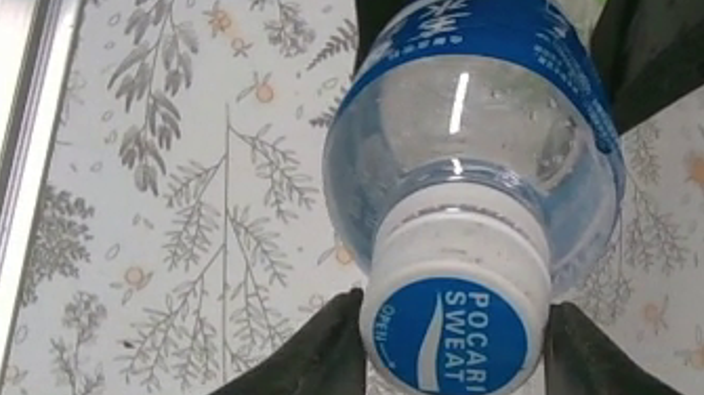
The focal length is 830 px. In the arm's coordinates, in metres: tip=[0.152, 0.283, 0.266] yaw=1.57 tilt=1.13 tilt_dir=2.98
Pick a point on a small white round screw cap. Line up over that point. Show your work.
Small white round screw cap: at (457, 307)
Going straight down, the gripper lands at: (454, 319)
Offset right in the picture ≈ -0.007 m
Offset up in the picture ≈ -0.001 m
Picture right, in the arm's axes = (cos(yaw), sin(yaw)) = (cos(1.57), sin(1.57)) = (0.001, 1.000)
Picture up, in the arm's axes = (-sin(yaw), cos(yaw)) = (-1.000, 0.001)
Move = offset right × picture right + offset up × picture up = -0.007 × (0.001, 1.000) + (-0.001) × (-1.000, 0.001) = (0.001, -0.007) m
Target = tip + move = (0.152, 0.283) + (0.001, -0.007) = (0.153, 0.276) m
Length of the move = √(0.001² + (-0.007)²) = 0.007 m
Lined up before the move (within 0.02 m)? 0.007 < 0.02, so yes
